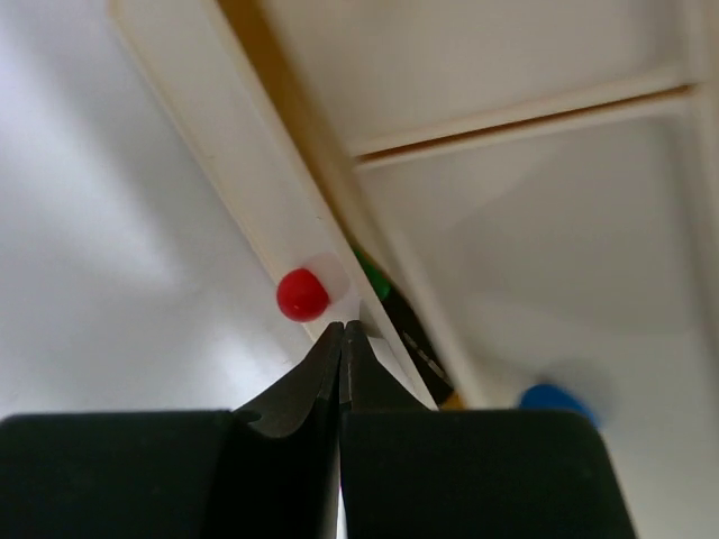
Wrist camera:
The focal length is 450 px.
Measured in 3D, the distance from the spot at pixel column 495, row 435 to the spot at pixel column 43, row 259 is 16.4 cm.
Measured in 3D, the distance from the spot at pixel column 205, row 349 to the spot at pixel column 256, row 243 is 4.8 cm.
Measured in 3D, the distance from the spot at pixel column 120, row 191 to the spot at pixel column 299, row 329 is 9.1 cm.
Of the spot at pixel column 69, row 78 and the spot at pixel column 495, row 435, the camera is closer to the spot at pixel column 495, row 435.
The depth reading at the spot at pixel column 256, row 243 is 18.1 cm.
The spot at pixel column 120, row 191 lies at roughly 15.8 cm from the camera.
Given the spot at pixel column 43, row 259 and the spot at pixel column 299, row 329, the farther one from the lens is the spot at pixel column 299, row 329.
